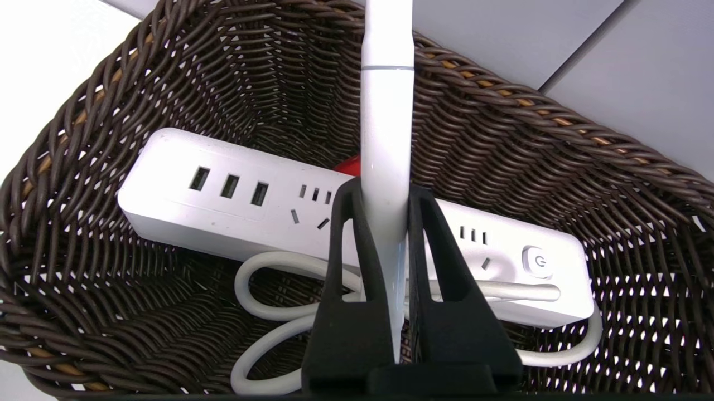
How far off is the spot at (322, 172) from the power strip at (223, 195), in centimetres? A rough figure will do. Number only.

5

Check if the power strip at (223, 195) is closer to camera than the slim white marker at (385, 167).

No

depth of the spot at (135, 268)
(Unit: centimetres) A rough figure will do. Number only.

19

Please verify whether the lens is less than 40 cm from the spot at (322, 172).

Yes

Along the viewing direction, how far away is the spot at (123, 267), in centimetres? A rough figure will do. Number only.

18

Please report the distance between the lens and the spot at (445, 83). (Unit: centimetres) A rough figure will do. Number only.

19

